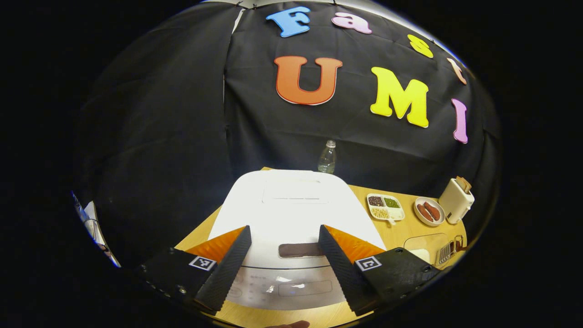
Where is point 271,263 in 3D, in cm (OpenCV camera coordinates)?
(-2.0, 11.9, 12.2)

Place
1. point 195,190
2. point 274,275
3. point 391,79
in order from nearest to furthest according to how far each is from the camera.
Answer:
point 274,275 < point 391,79 < point 195,190

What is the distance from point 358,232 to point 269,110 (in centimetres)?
61.7

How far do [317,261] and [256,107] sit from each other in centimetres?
66.8

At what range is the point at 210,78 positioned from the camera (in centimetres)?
46.9

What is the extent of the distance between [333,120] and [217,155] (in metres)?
0.576

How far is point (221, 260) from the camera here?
0.242 ft

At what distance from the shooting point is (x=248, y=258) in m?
0.125

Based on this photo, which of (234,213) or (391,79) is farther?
(391,79)

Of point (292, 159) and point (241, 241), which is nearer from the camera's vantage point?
point (241, 241)

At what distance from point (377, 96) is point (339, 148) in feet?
1.076

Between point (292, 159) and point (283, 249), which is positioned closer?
point (283, 249)

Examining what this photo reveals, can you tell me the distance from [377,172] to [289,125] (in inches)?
19.25

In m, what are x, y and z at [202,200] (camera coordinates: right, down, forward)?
(-0.473, 0.208, 0.653)

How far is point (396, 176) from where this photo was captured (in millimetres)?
588

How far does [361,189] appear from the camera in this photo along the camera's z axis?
21.61 inches

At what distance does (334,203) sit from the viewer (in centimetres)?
23.1

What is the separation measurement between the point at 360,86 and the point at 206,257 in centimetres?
71.6

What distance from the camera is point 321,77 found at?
20.00 inches

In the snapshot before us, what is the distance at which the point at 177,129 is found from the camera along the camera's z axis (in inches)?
17.87

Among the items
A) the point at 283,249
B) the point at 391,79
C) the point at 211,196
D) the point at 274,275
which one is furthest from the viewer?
the point at 211,196

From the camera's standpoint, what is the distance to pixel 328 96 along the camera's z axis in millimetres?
536

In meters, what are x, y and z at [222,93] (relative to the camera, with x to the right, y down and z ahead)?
(-0.326, -0.395, 0.559)
